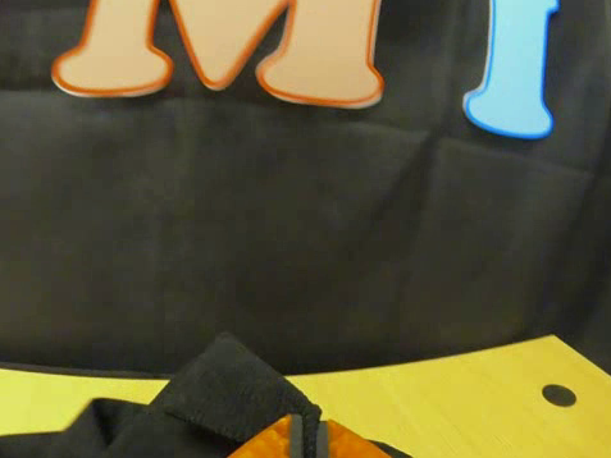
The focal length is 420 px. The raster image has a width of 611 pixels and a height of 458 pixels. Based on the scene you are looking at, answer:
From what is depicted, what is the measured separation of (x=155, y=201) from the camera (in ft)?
1.233

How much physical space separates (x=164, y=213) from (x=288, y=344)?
23.4 cm

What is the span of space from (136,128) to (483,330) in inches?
22.67

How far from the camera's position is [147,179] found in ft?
1.205

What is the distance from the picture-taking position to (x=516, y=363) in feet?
1.731

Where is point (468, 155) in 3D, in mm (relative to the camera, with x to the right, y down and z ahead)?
(200, -104, 464)

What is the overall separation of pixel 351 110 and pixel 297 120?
59 mm

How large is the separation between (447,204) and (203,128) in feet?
0.992

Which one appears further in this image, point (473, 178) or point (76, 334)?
point (473, 178)

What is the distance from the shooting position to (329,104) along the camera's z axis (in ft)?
1.285

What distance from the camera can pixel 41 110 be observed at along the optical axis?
0.311 metres

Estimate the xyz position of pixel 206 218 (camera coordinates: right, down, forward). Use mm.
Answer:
(-99, -12, 396)

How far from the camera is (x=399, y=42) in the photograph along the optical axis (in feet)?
1.278

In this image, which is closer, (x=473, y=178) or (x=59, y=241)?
(x=59, y=241)

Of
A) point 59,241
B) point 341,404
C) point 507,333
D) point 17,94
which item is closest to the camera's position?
point 17,94

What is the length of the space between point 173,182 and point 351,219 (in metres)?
0.194

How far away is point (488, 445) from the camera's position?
13.94 inches

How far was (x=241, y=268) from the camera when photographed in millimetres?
424

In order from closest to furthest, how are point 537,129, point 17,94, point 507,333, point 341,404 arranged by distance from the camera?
1. point 17,94
2. point 341,404
3. point 537,129
4. point 507,333

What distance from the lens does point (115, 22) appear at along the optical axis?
0.987ft

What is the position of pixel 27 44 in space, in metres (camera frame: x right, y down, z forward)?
(-0.268, -0.202, 0.282)

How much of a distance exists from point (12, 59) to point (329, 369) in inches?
21.95

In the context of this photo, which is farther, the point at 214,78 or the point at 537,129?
the point at 537,129
